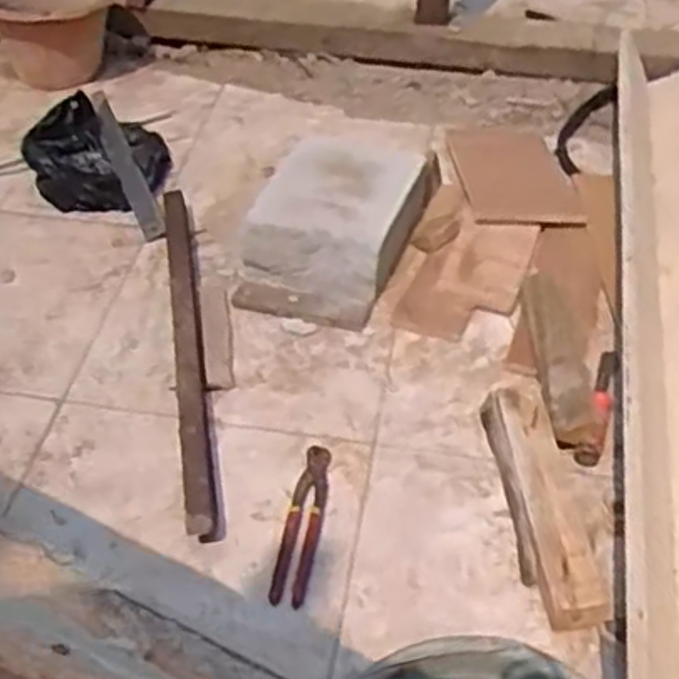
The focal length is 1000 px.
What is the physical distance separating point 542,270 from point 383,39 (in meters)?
0.71

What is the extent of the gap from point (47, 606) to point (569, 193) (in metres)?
1.34

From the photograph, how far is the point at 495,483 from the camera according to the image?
3.789ft

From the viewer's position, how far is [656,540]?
1035 mm

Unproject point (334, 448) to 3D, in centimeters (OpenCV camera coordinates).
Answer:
(-0.6, 13.1, 118.9)

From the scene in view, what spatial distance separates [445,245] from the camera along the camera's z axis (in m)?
1.48

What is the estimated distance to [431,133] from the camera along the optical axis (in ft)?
5.63

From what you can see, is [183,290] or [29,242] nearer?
[183,290]

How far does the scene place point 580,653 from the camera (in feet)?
3.28

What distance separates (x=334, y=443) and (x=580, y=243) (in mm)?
513

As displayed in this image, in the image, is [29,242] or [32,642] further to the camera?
[29,242]

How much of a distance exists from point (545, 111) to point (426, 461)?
0.84 m

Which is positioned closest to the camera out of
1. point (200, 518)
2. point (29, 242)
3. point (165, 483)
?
point (200, 518)

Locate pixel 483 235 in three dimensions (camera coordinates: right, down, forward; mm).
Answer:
(208, -149, 1492)

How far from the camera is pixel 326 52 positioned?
1.94 m

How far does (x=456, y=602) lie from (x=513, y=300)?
19.92 inches

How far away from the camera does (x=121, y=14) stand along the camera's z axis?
1938mm

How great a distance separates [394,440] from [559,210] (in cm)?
50.9

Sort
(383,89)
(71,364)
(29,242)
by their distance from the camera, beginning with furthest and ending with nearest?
(383,89)
(29,242)
(71,364)

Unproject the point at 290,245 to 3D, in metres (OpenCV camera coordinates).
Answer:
(-0.067, -0.127, 1.383)

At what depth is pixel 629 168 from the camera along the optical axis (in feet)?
5.00

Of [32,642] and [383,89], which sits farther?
[383,89]

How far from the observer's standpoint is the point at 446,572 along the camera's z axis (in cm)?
105.5
